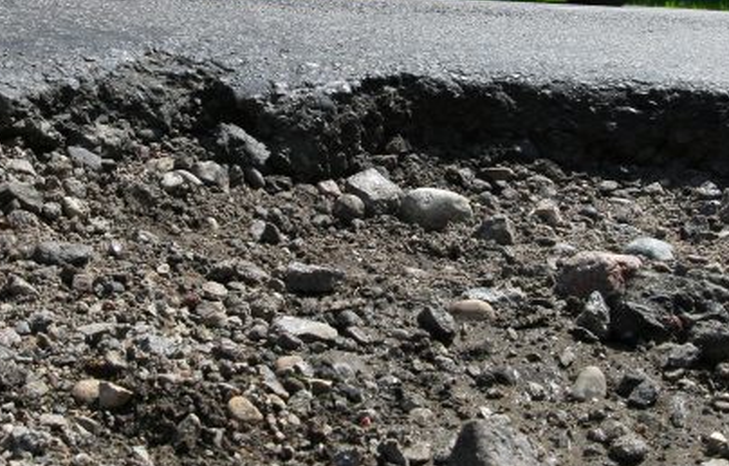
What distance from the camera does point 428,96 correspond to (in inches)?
132

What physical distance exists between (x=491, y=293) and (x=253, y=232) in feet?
1.79

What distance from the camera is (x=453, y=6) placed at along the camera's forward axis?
19.5 feet

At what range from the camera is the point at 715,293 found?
8.17 feet

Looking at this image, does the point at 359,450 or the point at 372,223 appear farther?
the point at 372,223

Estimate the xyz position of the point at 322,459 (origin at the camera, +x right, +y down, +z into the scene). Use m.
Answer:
(-0.06, 0.35, 1.89)

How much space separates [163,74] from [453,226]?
0.91 meters

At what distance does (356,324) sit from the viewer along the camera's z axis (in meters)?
2.30

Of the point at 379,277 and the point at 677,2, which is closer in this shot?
the point at 379,277

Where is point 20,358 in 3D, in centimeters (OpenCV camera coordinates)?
(-57, 21, 204)

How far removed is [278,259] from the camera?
2.56 metres

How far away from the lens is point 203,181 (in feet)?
9.23

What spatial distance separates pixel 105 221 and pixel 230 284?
13.6 inches

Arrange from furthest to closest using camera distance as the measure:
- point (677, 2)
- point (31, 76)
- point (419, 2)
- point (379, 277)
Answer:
1. point (677, 2)
2. point (419, 2)
3. point (31, 76)
4. point (379, 277)

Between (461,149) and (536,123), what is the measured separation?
9.7 inches

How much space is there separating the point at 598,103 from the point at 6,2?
2125 millimetres

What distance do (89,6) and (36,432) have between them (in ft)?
8.91

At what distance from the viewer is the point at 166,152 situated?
2911 mm

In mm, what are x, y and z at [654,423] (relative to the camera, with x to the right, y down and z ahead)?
(490, 321, 2070)

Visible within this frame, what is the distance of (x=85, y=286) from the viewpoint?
90.7 inches

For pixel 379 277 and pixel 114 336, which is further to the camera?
pixel 379 277

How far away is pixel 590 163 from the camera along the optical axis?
3.29 meters

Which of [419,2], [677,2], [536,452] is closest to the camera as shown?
[536,452]
